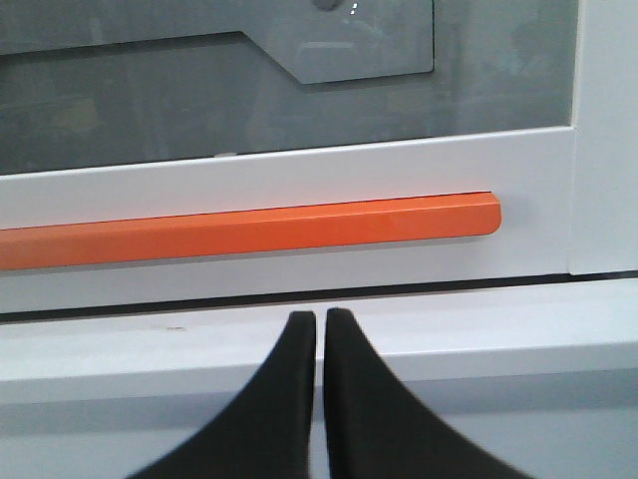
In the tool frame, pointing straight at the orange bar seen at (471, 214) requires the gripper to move down.
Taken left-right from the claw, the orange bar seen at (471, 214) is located 3.9 inches to the right.
